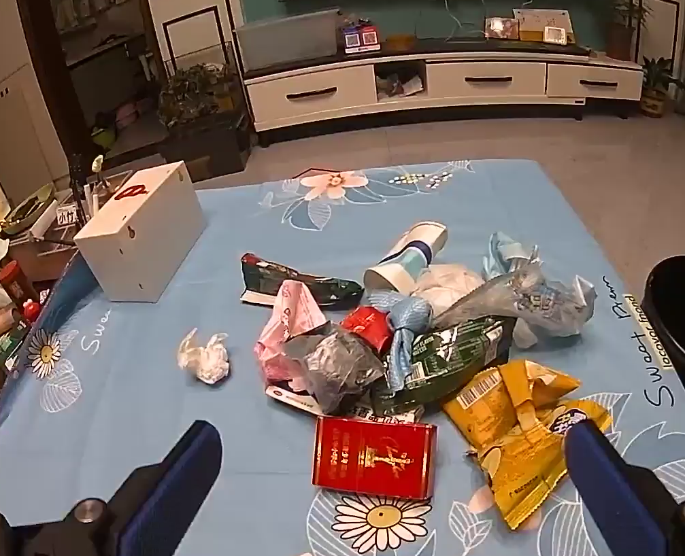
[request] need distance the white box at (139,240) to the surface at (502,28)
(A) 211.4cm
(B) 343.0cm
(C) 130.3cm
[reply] A
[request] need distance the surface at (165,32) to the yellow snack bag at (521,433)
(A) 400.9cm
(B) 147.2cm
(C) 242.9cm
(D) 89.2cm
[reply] C
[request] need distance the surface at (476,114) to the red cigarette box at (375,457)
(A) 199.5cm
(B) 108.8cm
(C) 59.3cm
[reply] A
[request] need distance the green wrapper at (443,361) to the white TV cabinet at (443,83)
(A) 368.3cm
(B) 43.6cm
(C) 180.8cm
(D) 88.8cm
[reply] C
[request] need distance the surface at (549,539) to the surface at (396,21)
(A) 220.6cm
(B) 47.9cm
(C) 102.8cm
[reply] A
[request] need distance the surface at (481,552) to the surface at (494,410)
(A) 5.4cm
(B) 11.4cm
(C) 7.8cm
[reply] B
